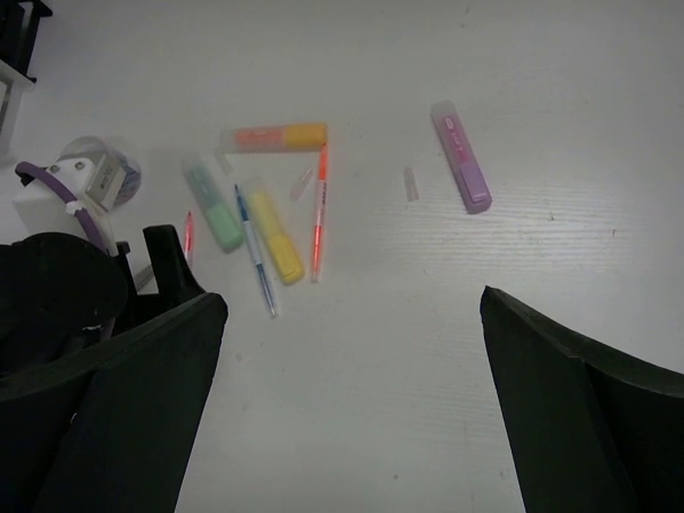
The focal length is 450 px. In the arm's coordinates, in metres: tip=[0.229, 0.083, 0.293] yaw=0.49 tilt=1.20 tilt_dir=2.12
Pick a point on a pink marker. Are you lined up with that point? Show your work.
Pink marker: pixel (460, 173)
Going straight down, the gripper lands at: (412, 356)
Gap right in the image ≈ 0.054 m
Gap up in the image ≈ 0.166 m
Image right, in the arm's axes = (cos(yaw), sin(yaw)) = (cos(0.49), sin(0.49)) = (0.882, 0.471)
Image up, in the arm's axes = (-sin(yaw), cos(yaw)) = (-0.471, 0.882)
Move = gap right × image right + gap up × image up = 0.054 × (0.882, 0.471) + 0.166 × (-0.471, 0.882) = (-0.031, 0.172) m
Target = tip + move = (0.229, 0.083) + (-0.031, 0.172) = (0.198, 0.255) m
Length of the move = √((-0.031)² + 0.172²) = 0.175 m
Lined up (within 0.02 m)? 0.175 ≥ 0.02, so no
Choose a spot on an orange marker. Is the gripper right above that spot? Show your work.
Orange marker: pixel (274, 136)
Going straight down, the gripper lands at: (412, 356)
Gap right in the image ≈ -0.133 m
Gap up in the image ≈ 0.223 m
Image right, in the arm's axes = (cos(yaw), sin(yaw)) = (cos(0.49), sin(0.49)) = (0.882, 0.471)
Image up, in the arm's axes = (-sin(yaw), cos(yaw)) = (-0.471, 0.882)
Move = gap right × image right + gap up × image up = -0.133 × (0.882, 0.471) + 0.223 × (-0.471, 0.882) = (-0.222, 0.134) m
Target = tip + move = (0.229, 0.083) + (-0.222, 0.134) = (0.007, 0.217) m
Length of the move = √((-0.222)² + 0.134²) = 0.259 m
Lined up (within 0.02 m)? 0.259 ≥ 0.02, so no
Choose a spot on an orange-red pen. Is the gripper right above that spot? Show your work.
Orange-red pen: pixel (319, 211)
Going straight down, the gripper lands at: (412, 356)
Gap right in the image ≈ -0.087 m
Gap up in the image ≈ 0.141 m
Image right, in the arm's axes = (cos(yaw), sin(yaw)) = (cos(0.49), sin(0.49)) = (0.882, 0.471)
Image up, in the arm's axes = (-sin(yaw), cos(yaw)) = (-0.471, 0.882)
Move = gap right × image right + gap up × image up = -0.087 × (0.882, 0.471) + 0.141 × (-0.471, 0.882) = (-0.143, 0.083) m
Target = tip + move = (0.229, 0.083) + (-0.143, 0.083) = (0.086, 0.166) m
Length of the move = √((-0.143)² + 0.083²) = 0.165 m
Lined up (within 0.02 m)? 0.165 ≥ 0.02, so no
